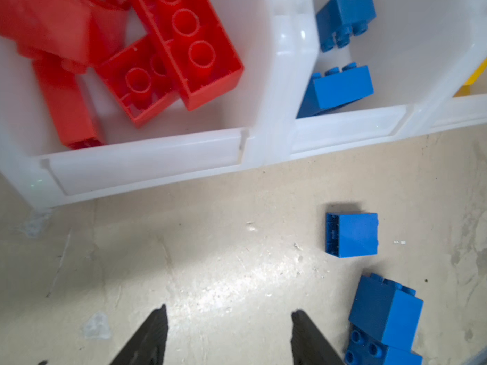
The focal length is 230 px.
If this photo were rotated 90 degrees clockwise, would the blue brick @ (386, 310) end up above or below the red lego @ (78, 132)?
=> below
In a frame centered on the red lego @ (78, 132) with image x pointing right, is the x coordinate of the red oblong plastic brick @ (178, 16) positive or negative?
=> positive
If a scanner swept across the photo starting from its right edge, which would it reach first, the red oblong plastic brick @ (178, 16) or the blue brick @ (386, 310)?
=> the blue brick
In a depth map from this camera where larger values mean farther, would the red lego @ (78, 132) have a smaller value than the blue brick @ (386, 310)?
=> yes
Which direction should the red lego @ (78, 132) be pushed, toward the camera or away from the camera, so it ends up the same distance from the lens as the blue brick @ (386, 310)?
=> away from the camera
